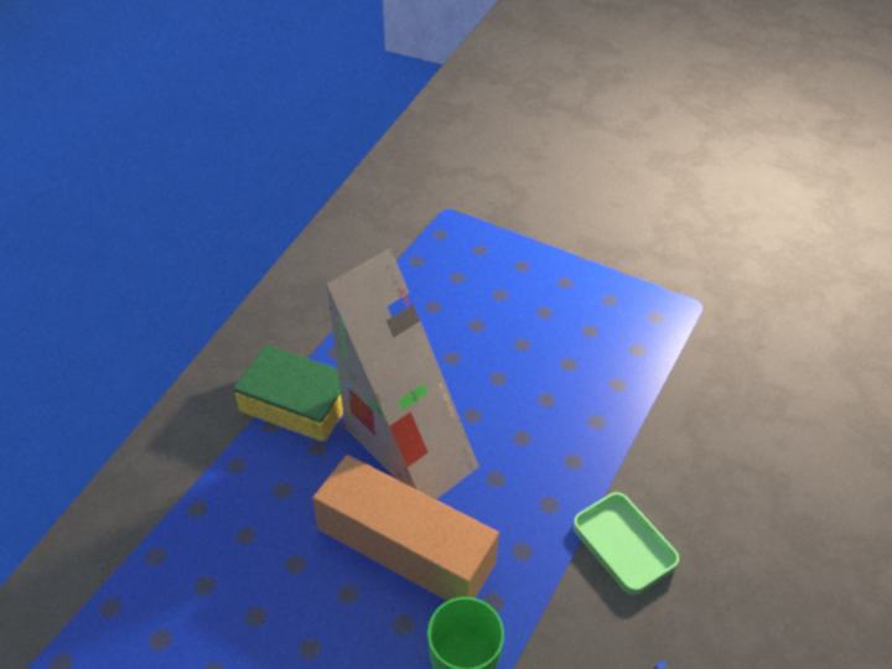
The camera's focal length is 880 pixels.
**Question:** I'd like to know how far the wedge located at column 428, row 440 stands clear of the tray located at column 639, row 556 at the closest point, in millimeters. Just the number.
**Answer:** 91

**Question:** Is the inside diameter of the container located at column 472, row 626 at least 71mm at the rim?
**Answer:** No.

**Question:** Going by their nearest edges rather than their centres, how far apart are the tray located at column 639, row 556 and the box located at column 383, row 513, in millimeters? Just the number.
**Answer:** 69

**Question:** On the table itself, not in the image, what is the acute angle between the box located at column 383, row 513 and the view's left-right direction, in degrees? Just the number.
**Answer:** 30

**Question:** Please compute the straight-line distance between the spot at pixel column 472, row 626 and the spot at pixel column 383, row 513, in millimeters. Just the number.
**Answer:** 103

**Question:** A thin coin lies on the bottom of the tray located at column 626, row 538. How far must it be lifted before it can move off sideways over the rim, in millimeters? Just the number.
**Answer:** 8

